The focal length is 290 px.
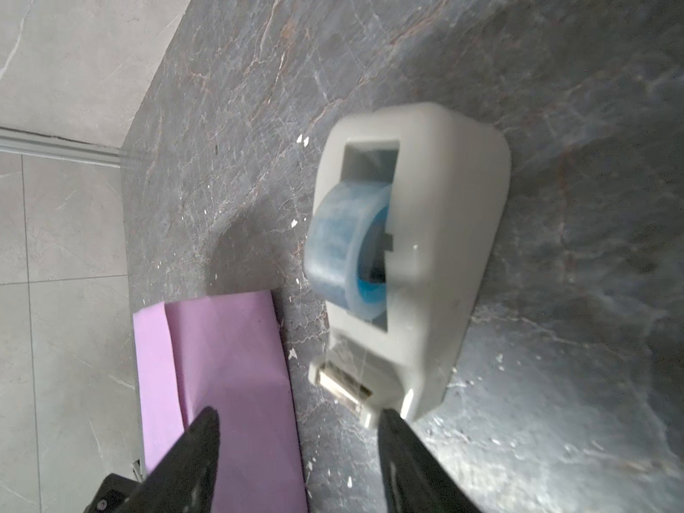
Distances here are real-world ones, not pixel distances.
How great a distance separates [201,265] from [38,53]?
400 millimetres

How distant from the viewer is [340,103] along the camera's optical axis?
171mm

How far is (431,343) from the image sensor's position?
11.2 cm

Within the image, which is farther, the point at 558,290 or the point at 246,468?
the point at 246,468

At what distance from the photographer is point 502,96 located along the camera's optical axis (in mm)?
120

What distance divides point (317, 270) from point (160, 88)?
446 millimetres

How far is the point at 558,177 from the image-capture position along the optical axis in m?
0.111

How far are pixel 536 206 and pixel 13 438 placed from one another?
906 millimetres

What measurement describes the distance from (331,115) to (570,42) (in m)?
0.108

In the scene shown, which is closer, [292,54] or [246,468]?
[246,468]

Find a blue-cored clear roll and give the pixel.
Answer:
(346, 248)

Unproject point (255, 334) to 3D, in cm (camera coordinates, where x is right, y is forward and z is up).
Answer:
(-6.1, 19.1, -5.0)

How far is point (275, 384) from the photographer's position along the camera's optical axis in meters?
0.199

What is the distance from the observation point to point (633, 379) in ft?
0.336

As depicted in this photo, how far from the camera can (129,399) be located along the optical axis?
651mm

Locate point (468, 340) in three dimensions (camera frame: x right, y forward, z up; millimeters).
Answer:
(52, 132, -34)

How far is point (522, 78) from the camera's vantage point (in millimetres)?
116

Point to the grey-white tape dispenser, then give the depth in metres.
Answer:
[439, 248], 0.096 metres

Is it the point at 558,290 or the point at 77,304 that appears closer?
the point at 558,290
